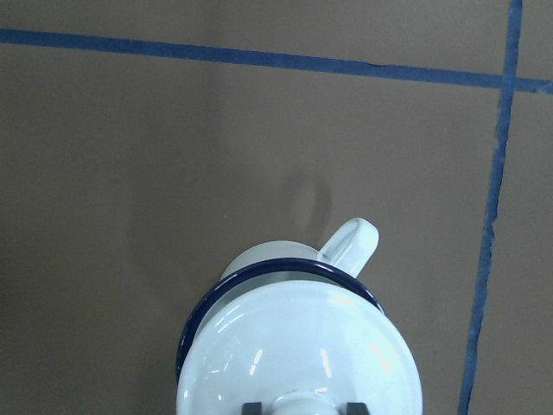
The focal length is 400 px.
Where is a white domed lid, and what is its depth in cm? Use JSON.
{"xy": [302, 354], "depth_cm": 16.2}
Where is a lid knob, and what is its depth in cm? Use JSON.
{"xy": [298, 403], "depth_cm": 15.2}
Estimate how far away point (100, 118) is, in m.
0.284
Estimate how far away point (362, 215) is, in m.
0.294
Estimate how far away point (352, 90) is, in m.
0.286
